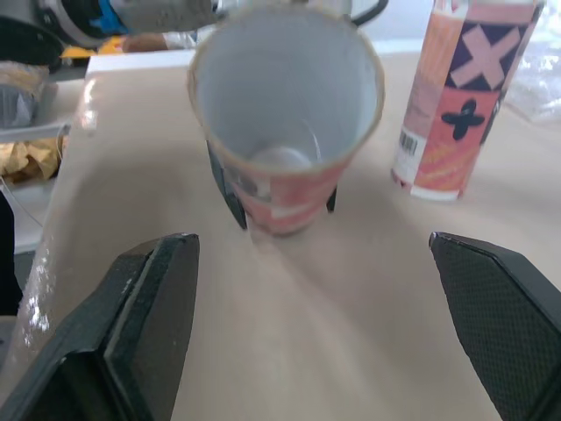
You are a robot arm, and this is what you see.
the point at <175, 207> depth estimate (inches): 10.6
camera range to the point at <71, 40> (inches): 10.9
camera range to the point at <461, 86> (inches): 9.1
